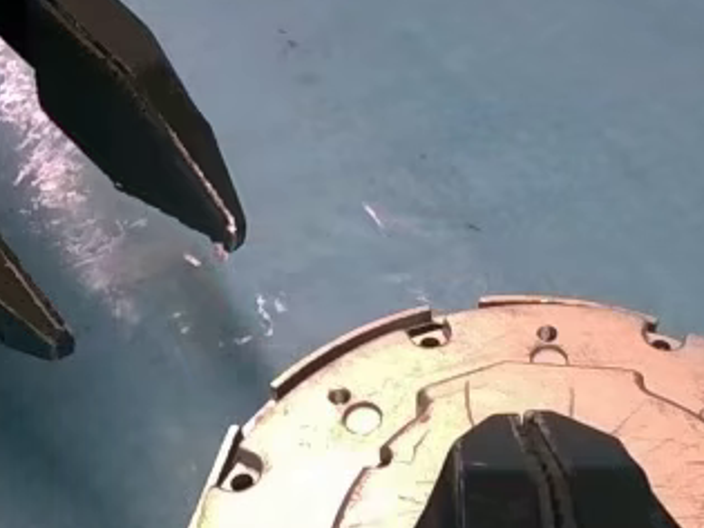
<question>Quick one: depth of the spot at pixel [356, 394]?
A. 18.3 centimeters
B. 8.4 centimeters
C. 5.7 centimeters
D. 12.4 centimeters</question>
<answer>D</answer>
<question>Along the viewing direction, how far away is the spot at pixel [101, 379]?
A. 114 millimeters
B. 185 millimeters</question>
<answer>B</answer>
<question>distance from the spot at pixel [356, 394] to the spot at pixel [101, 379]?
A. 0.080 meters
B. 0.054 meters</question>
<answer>A</answer>
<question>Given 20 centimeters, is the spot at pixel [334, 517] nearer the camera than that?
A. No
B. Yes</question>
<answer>B</answer>
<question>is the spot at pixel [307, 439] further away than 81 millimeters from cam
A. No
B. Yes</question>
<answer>B</answer>
